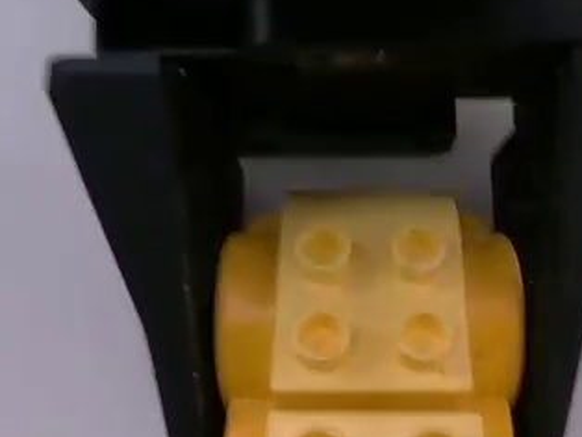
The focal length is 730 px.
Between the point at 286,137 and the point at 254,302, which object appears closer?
the point at 254,302

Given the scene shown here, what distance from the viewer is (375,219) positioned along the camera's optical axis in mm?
128

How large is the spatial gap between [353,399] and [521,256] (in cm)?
4.3

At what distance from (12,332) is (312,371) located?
0.08 m

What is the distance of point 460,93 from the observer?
148 mm

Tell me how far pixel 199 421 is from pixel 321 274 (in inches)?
1.31

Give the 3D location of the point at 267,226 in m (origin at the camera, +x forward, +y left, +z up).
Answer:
(0.134, 0.004, -0.002)

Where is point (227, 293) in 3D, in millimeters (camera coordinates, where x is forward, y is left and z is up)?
(126, 11, -13)

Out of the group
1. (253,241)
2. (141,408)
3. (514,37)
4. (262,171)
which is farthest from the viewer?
(262,171)

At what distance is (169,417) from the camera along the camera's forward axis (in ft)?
0.41

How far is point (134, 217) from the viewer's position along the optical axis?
11.9cm

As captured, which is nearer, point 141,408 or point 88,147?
point 88,147

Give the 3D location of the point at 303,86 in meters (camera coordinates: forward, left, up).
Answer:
(0.155, -0.003, 0.028)

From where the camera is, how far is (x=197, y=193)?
0.398ft

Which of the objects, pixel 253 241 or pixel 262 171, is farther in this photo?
pixel 262 171

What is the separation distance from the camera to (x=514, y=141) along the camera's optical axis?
14.3cm

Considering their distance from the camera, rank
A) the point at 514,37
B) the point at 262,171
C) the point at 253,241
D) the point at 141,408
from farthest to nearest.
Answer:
the point at 262,171
the point at 141,408
the point at 253,241
the point at 514,37

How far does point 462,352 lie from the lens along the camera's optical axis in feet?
0.38

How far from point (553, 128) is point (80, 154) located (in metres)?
0.07

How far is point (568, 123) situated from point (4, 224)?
137 mm

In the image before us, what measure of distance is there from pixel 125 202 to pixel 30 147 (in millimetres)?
94

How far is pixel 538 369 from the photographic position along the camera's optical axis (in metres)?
0.12

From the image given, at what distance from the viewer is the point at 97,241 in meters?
0.18
